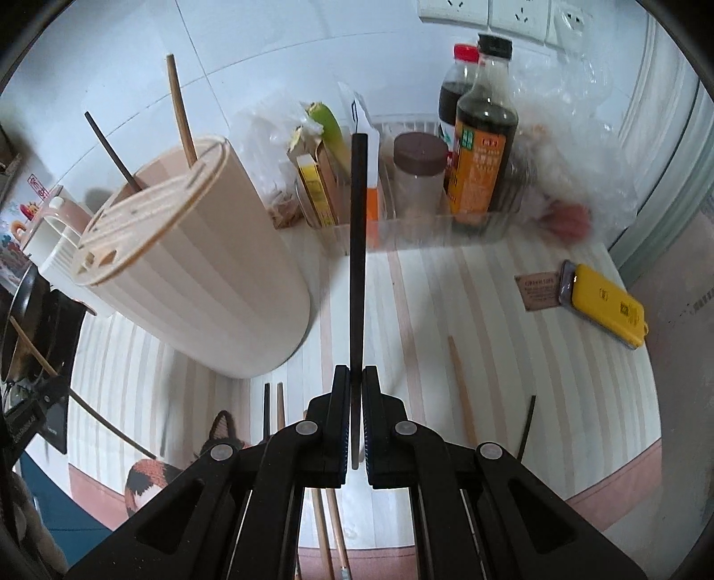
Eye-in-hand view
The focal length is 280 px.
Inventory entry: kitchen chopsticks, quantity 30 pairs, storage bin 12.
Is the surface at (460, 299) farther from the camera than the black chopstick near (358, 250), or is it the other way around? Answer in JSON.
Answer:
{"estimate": "surface at (460, 299)"}
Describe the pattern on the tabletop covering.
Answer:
Pale stripes
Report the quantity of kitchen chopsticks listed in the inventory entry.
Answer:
The entry lists 30 pairs of kitchen chopsticks.
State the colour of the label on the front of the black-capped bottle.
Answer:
The label is mainly orange.
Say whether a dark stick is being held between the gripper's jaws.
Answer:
Yes, it is.
